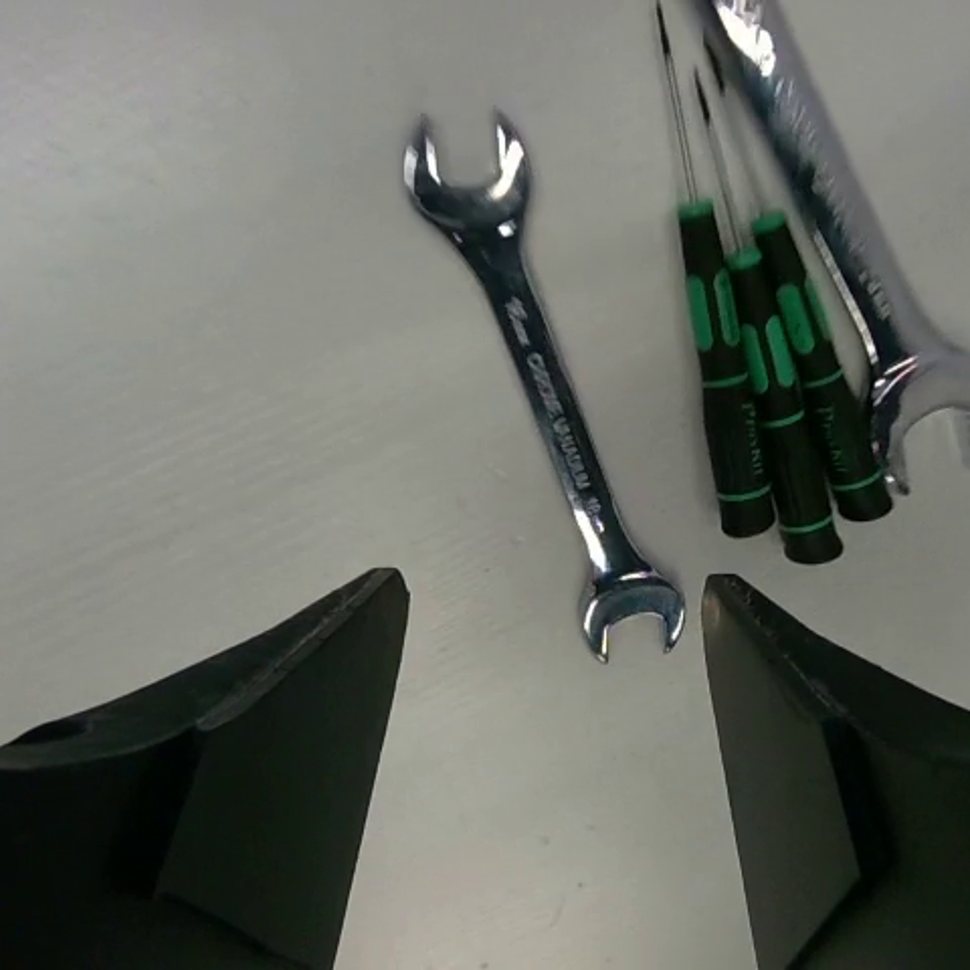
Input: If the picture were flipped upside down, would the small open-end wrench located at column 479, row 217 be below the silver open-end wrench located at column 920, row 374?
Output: yes
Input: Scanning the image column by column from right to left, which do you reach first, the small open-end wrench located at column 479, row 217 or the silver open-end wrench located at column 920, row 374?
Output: the silver open-end wrench
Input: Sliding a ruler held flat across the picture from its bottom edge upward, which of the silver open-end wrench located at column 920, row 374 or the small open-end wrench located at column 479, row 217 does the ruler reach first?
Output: the silver open-end wrench
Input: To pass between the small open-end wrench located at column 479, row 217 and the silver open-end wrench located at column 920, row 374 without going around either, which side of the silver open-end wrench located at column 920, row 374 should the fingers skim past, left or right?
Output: left
